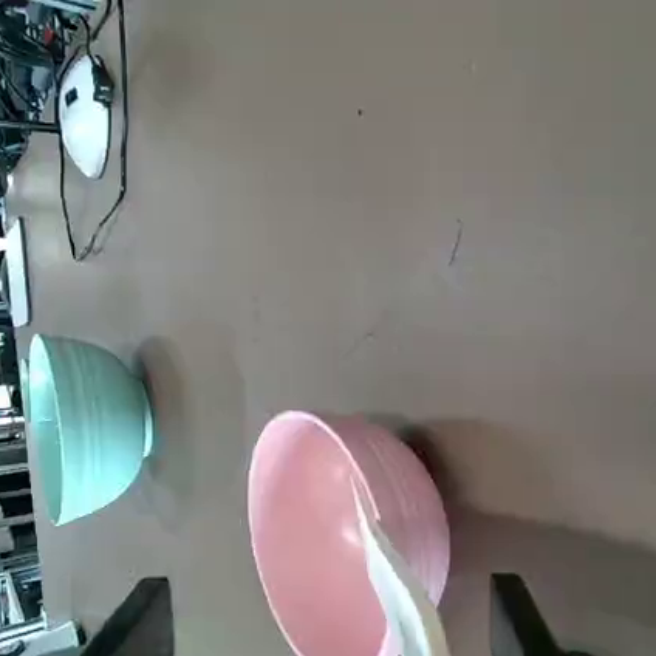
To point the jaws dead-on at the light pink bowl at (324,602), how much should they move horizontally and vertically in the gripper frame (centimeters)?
1.4 centimetres to the left, then 7.4 centimetres down
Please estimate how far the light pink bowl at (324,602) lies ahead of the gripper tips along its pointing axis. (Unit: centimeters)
13.2 centimetres
